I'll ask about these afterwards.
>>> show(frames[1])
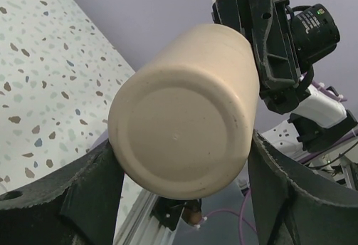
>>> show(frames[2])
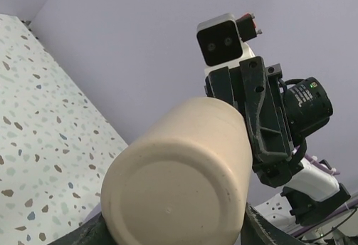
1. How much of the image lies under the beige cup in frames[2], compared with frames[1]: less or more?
Less.
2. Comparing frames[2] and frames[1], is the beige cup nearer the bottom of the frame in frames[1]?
No.
